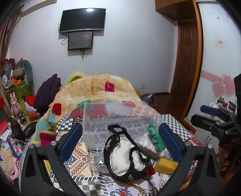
Would the dark garment at [46, 93] be more than 120 centimeters from the camera in this shot? (yes/no)
no
Would the black-edged white pouch at [126, 155] be more than 30 centimeters from the camera in this shot? (yes/no)
no
Would pixel [56, 63] be more than 89 centimeters from the camera in this shot? (yes/no)
yes
Would the wooden door at [186, 60] be more than 80 centimeters from the camera in this shot? (yes/no)
yes
Would the beige blanket at [96, 90] be more than 100 centimeters from the camera in this shot? (yes/no)
no
Would pixel [114, 35] be more than 70 centimeters from the camera in this shot? (yes/no)
yes
